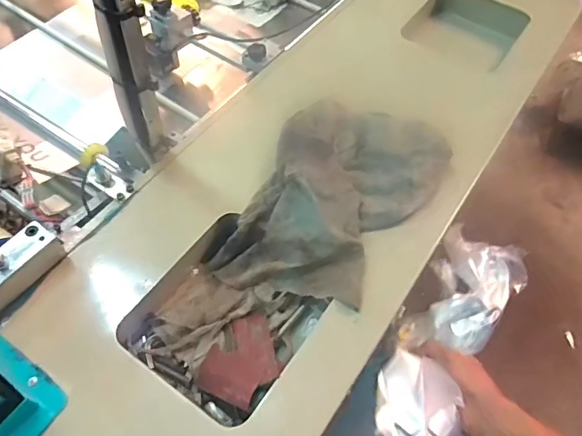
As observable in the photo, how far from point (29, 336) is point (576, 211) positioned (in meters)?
1.758

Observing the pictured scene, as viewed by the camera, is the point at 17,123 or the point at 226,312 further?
the point at 17,123

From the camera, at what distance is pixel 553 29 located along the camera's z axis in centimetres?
75.2

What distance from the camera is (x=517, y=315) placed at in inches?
56.01

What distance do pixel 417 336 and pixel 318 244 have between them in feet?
0.588

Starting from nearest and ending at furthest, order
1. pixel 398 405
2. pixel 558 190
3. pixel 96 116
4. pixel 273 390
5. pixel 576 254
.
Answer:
pixel 273 390 < pixel 398 405 < pixel 96 116 < pixel 576 254 < pixel 558 190

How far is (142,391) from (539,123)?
2064 millimetres

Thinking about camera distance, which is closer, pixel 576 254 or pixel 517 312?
pixel 517 312

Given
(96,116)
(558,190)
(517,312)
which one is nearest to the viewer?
(96,116)

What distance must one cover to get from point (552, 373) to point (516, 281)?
942mm

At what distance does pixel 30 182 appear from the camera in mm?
570

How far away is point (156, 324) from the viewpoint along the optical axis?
0.519 metres

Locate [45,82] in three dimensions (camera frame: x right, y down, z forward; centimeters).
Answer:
(-41.6, -22.9, 81.7)

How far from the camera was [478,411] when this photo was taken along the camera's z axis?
0.482 meters

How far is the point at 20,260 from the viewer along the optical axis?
0.473 metres

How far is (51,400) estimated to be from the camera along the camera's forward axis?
1.426ft

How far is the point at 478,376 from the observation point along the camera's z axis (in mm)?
505

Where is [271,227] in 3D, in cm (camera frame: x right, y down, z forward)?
(-2.1, 1.0, 53.4)

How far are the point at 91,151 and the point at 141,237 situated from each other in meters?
0.258

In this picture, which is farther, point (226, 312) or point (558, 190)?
point (558, 190)

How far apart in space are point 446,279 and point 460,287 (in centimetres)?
2.5

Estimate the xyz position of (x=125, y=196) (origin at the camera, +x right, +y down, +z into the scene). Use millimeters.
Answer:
(-193, -25, 564)

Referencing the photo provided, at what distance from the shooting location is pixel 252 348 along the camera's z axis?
490 millimetres
